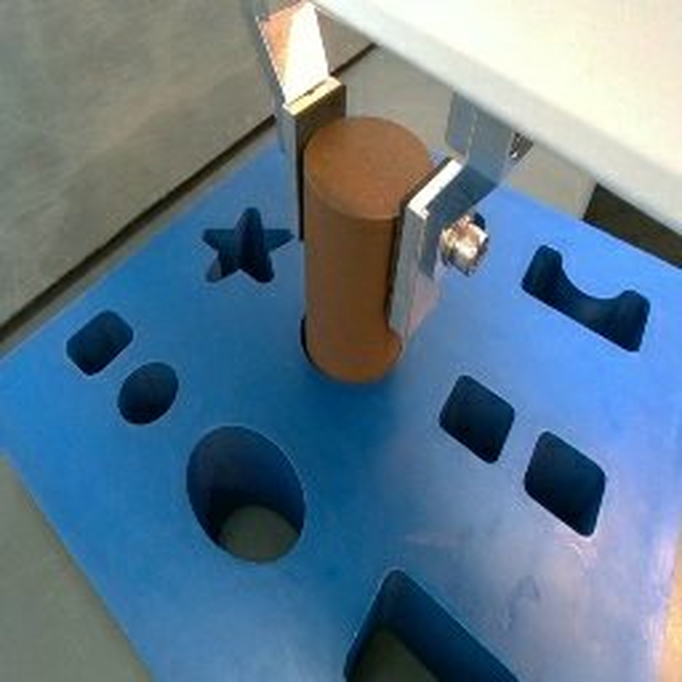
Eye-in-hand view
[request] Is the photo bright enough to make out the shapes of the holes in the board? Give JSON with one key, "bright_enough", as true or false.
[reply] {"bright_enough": true}
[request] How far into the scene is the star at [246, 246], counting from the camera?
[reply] 22.3cm
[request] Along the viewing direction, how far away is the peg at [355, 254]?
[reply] 12.6cm
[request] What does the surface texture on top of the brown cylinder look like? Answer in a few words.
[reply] Fine and slightly grainy
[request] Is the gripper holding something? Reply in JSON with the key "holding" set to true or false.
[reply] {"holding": true}
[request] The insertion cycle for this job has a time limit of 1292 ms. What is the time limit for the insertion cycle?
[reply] The time limit for the insertion cycle is 1292 ms.
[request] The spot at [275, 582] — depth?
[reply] 12.3cm
